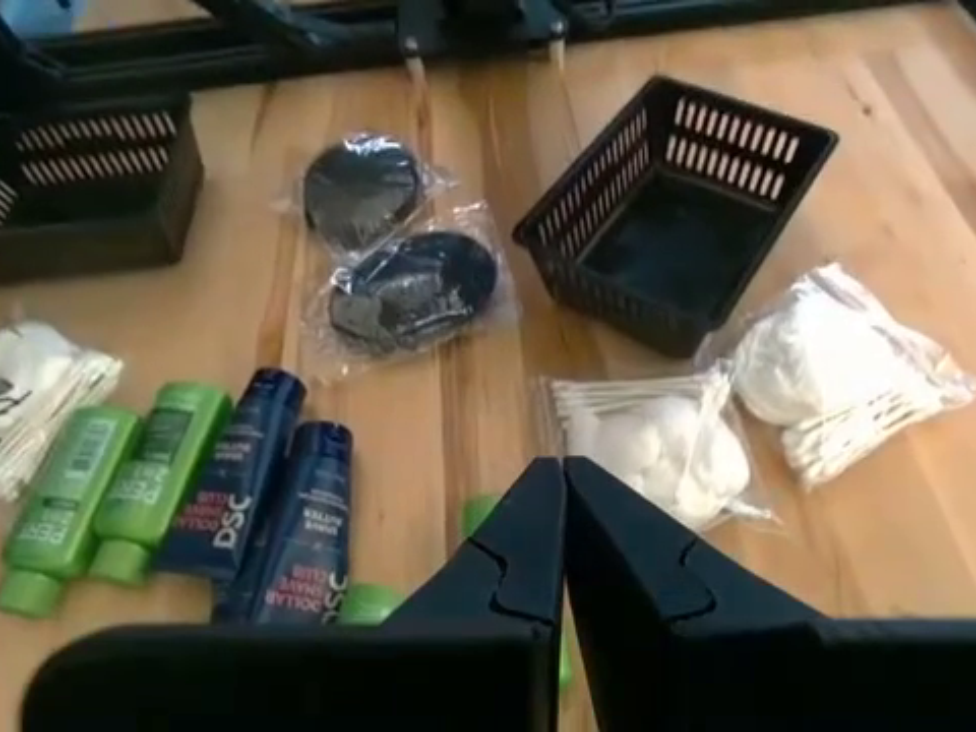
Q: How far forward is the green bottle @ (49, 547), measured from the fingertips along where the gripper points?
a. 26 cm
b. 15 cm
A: b.
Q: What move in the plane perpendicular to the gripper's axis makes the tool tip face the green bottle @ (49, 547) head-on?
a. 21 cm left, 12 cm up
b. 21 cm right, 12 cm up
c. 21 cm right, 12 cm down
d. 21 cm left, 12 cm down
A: d.
